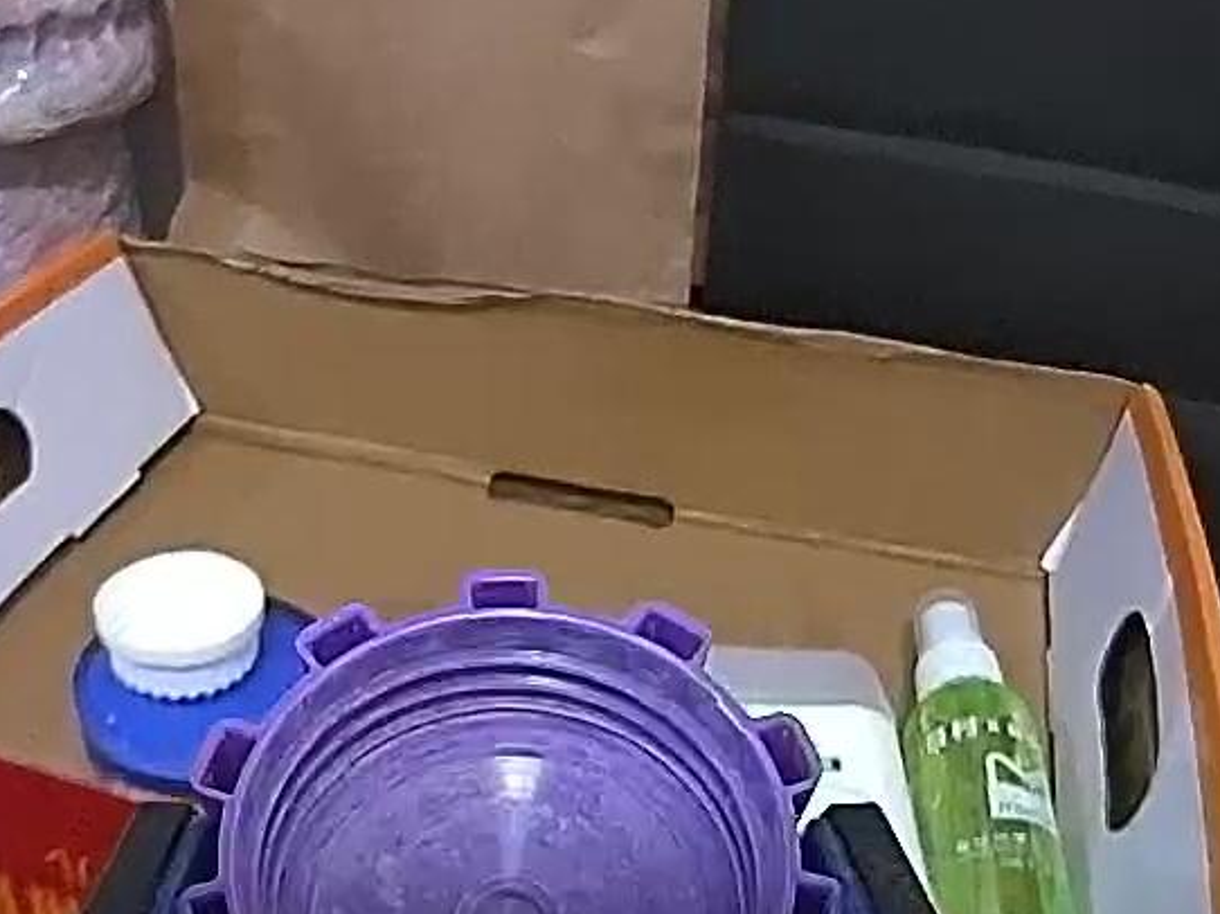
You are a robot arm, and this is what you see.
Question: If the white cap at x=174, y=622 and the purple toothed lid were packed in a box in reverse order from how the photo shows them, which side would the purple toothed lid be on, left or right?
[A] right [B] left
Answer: B

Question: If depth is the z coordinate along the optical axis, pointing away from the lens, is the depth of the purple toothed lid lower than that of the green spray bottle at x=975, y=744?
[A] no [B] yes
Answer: B

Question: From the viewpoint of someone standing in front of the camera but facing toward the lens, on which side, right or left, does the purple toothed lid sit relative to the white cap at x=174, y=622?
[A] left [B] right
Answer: A

